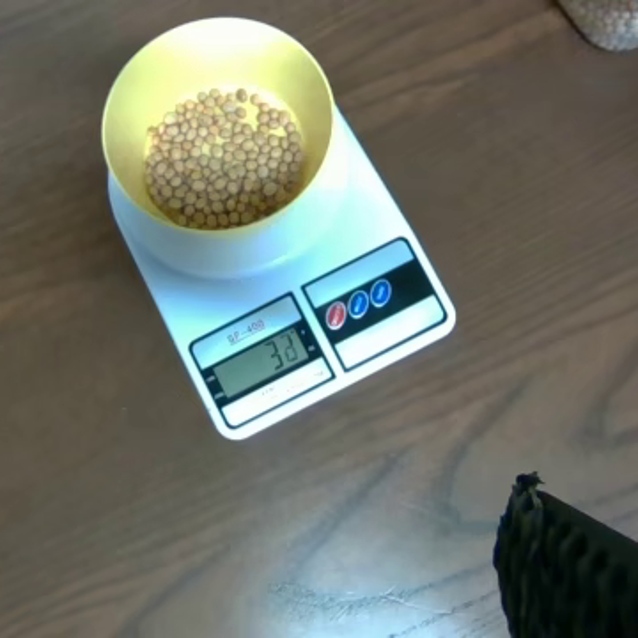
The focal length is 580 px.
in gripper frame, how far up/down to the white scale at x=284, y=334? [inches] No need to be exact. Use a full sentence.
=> For the arm to point straight at the white scale at x=284, y=334, its up/down shift in the gripper's own frame is 3 inches down.
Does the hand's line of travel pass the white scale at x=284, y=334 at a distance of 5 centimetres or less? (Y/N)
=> N
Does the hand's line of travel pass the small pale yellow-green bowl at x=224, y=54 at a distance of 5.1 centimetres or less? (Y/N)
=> N
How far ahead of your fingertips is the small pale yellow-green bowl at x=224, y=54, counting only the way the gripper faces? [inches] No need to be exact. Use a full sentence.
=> Looking down the gripper's axis, the fingertips are behind the small pale yellow-green bowl at x=224, y=54 by 11 inches.
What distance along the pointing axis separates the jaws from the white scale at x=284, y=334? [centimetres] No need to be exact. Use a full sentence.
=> Along where the gripper points, the separation between its tips and the white scale at x=284, y=334 is 22 centimetres.
